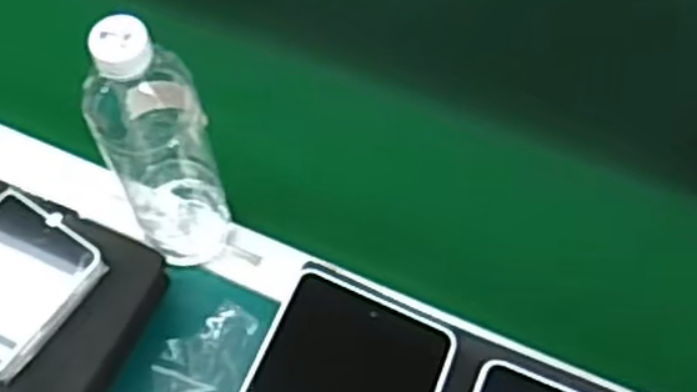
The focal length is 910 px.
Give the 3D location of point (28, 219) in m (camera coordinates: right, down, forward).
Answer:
(-0.208, 0.015, 0.584)

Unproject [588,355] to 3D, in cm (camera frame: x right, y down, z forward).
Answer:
(28.1, 18.7, 109.6)

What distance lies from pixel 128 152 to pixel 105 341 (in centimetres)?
12.0

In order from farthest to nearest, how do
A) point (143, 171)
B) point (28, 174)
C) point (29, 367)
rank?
point (28, 174), point (143, 171), point (29, 367)

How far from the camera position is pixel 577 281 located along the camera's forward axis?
1.105 m

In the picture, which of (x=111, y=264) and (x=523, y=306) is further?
(x=523, y=306)

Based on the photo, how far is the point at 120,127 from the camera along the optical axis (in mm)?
564

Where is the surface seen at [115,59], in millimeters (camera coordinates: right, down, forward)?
(-120, -71, 464)

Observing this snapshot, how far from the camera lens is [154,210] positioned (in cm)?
66.7

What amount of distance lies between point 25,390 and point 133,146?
0.538 feet

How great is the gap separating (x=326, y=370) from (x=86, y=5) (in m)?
0.808

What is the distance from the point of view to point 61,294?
562 mm

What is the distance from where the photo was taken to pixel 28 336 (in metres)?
0.548

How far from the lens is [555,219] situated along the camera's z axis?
1141mm

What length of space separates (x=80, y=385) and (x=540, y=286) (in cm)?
73.5

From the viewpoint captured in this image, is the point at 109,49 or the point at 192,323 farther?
the point at 192,323

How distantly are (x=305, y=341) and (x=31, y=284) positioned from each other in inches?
10.71

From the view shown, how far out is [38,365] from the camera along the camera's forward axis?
55.2 cm

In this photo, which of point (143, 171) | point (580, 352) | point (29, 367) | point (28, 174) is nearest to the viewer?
point (29, 367)

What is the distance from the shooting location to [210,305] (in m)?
0.647

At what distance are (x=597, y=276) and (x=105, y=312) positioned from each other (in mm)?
674

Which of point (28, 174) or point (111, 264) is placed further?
point (28, 174)

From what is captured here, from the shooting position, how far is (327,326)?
2.533 feet
